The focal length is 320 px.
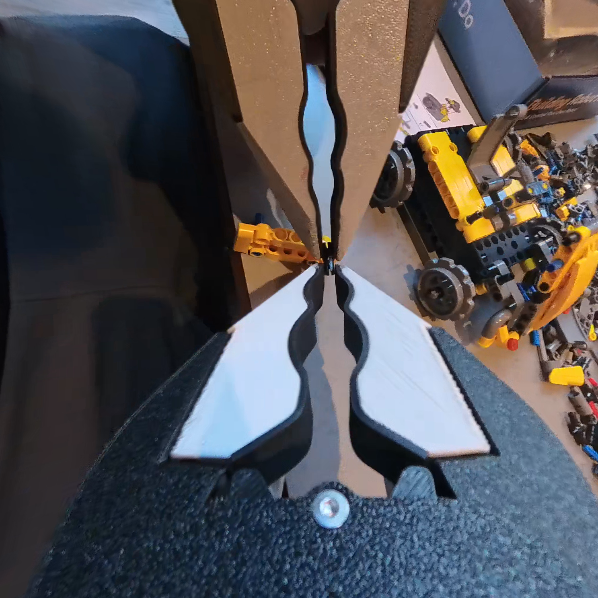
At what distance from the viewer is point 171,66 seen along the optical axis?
28.5 centimetres

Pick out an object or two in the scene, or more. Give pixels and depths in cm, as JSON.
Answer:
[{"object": "dark blue box", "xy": [503, 53], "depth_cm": 24.4}]

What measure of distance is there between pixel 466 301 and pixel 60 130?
29.3 cm

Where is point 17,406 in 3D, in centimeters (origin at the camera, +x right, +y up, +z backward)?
(-15.1, -5.9, -19.7)

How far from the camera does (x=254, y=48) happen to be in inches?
4.35

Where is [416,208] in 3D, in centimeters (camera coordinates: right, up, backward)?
(8.2, 6.1, -21.0)

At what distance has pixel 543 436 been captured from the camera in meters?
0.06

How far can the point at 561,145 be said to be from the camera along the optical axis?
309 mm

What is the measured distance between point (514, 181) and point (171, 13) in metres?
1.27

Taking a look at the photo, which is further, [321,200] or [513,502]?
[321,200]

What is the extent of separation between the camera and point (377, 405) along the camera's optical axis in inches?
2.83

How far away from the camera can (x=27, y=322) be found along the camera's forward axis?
0.21 metres

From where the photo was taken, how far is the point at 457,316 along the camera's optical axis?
7.22 inches

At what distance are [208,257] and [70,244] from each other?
0.289ft

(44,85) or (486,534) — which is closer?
(486,534)

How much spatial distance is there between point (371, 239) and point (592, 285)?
0.753ft

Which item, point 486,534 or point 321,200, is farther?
point 321,200

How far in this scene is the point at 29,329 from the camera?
209 millimetres
